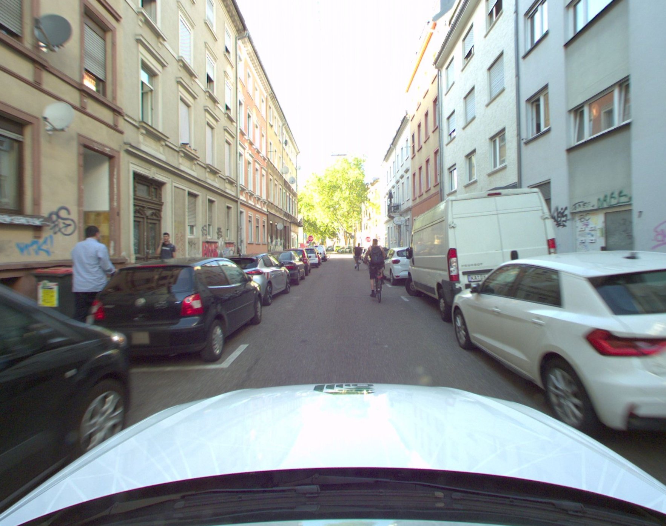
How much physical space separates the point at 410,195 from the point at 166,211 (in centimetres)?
2153

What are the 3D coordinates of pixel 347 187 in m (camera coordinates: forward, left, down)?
(73.97, -3.17, -15.33)

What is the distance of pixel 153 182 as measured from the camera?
479 inches

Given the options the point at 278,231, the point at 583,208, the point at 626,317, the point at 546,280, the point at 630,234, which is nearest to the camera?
the point at 626,317

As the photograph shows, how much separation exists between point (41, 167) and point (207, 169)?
921cm

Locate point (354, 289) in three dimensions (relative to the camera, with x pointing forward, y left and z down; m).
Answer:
(13.10, -0.79, 0.93)

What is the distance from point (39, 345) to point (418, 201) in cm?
2666

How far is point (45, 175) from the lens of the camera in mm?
7565

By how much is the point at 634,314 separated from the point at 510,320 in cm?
131

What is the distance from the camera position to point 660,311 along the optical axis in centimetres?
263

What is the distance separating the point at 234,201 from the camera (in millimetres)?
20749

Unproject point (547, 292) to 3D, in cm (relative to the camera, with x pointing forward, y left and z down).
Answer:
(346, -204, 27)

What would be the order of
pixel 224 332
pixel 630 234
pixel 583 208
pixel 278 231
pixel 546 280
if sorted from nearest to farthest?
pixel 546 280 → pixel 224 332 → pixel 630 234 → pixel 583 208 → pixel 278 231

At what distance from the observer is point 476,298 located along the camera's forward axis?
497 cm

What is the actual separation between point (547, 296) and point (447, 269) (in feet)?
11.5

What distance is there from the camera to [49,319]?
2471 millimetres

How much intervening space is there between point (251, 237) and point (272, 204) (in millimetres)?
7964

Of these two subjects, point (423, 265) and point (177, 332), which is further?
point (423, 265)

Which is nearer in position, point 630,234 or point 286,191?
point 630,234

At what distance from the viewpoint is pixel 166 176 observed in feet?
41.6

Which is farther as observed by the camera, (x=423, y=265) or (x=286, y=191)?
(x=286, y=191)

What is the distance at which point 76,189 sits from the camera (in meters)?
8.39

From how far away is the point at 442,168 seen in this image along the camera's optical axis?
66.1 feet
